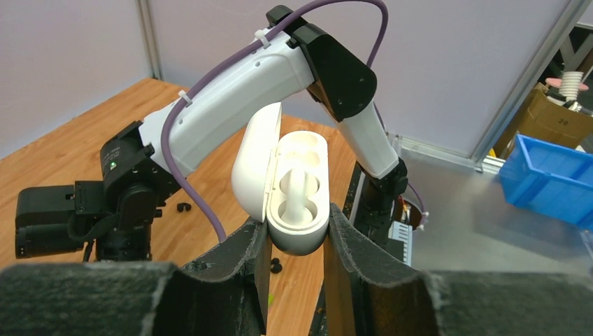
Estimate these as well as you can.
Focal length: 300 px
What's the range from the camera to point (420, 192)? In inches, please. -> Approx. 28.1 inches.
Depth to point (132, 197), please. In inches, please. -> Approx. 11.2 inches.
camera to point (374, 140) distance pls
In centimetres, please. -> Approx. 45.5 centimetres.
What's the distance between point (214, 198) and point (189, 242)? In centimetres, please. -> Approx. 11.0 centimetres.
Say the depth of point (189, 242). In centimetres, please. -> Approx. 53.5 centimetres.
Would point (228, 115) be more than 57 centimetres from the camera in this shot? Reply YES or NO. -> NO.
